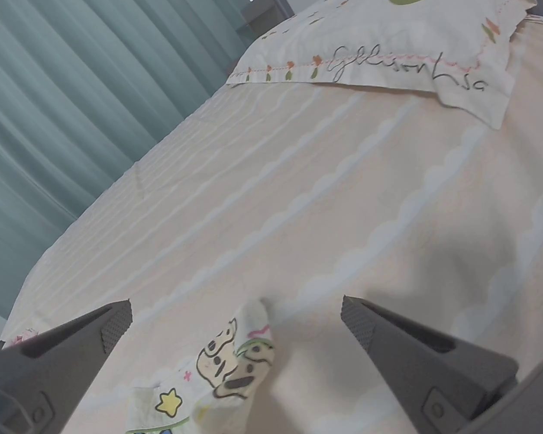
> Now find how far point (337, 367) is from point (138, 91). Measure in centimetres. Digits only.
131
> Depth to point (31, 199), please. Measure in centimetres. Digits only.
89
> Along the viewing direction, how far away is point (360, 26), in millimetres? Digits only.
211
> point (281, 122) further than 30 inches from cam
No
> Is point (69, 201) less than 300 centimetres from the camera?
Yes
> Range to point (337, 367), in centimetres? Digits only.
11
